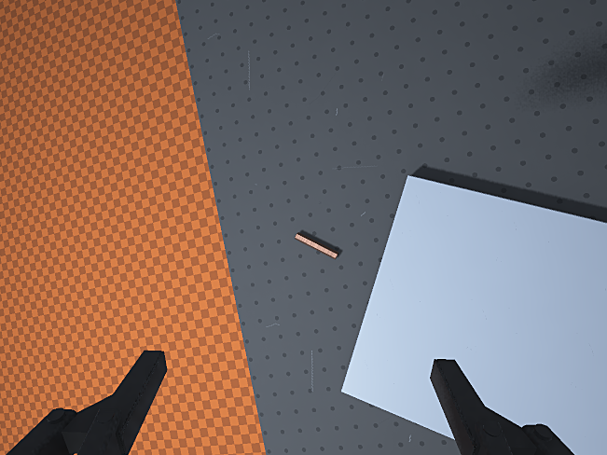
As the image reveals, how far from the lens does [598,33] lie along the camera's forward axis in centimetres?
34.7

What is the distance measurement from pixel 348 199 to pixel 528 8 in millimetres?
253

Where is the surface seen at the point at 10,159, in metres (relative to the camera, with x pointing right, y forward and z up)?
(-1.310, 1.573, 0.303)

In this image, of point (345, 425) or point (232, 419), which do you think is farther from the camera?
point (232, 419)

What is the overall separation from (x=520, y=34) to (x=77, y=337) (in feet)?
5.647

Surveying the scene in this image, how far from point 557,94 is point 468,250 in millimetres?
172

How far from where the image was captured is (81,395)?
4.760 feet

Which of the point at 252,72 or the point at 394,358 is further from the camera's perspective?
the point at 252,72

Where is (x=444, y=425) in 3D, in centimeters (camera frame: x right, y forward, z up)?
(13.8, 35.3, -19.5)

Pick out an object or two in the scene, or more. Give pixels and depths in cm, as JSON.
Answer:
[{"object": "box", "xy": [501, 316], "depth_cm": 34.2}]

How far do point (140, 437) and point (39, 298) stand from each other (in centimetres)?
73.6

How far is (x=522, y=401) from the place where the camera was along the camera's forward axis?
0.336 m

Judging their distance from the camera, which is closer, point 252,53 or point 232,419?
point 252,53

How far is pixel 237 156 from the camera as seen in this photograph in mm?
439

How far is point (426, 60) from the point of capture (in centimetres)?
38.5

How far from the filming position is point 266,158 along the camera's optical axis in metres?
0.429

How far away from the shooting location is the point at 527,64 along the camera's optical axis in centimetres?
36.1

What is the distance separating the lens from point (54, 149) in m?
1.508
